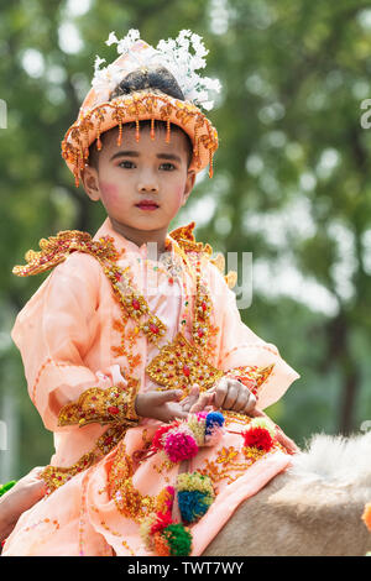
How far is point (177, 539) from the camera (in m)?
4.746
